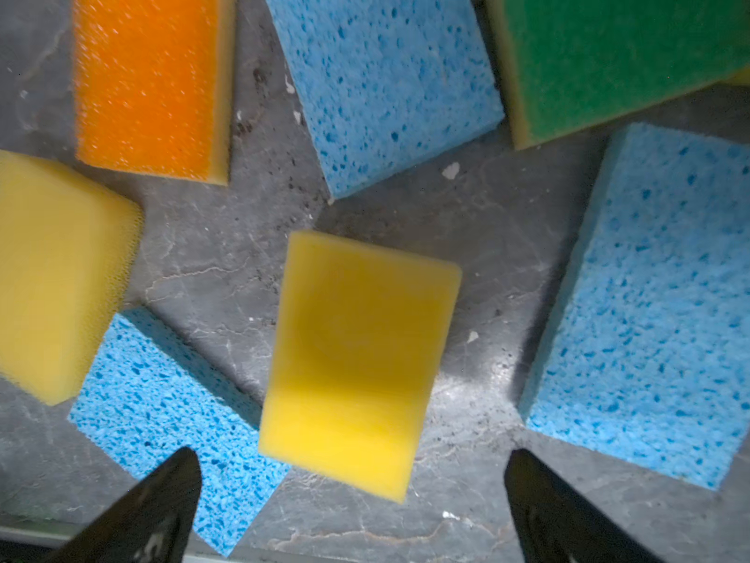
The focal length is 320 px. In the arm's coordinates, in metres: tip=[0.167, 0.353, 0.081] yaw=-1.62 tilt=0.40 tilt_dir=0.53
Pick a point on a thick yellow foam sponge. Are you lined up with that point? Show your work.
Thick yellow foam sponge: at (353, 361)
Where the gripper would land: (372, 399)
Offset right in the image: about -0.008 m
Offset up in the image: about 0.016 m
Image right, in the arm's axes = (cos(yaw), sin(yaw)) = (cos(-1.62), sin(-1.62)) = (-0.049, -0.999)
Image up, in the arm's axes = (-sin(yaw), cos(yaw)) = (0.999, -0.049)
Move = offset right * image right + offset up * image up = -0.008 * (-0.049, -0.999) + 0.016 * (0.999, -0.049) = (0.016, 0.007) m
New position = tip + move = (0.167, 0.353) + (0.016, 0.007) = (0.183, 0.360) m
Distance to move = sqrt(0.016^2 + 0.007^2) = 0.017 m
Lined up (within 0.02 m)? 0.017 < 0.02, so yes
